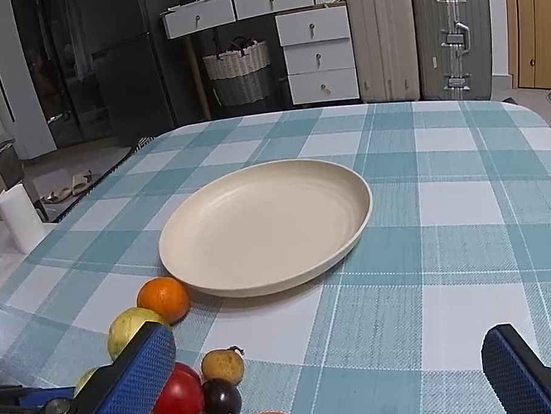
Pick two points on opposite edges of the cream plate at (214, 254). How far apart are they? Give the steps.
True span: about 20.4 cm
Edges: (162, 266), (371, 191)
Span in the image = sqrt((371 - 162)^2 + (266 - 191)^2) = 222 px
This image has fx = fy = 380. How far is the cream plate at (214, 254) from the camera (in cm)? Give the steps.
Distance from the camera = focal length * true span / span in the image = 380 * 20.4 / 222 = 34.9 cm
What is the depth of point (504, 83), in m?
2.553
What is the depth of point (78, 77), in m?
2.391
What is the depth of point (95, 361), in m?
0.259
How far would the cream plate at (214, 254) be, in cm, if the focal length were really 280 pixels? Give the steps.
Distance from the camera = focal length * true span / span in the image = 280 * 20.4 / 222 = 25.7 cm
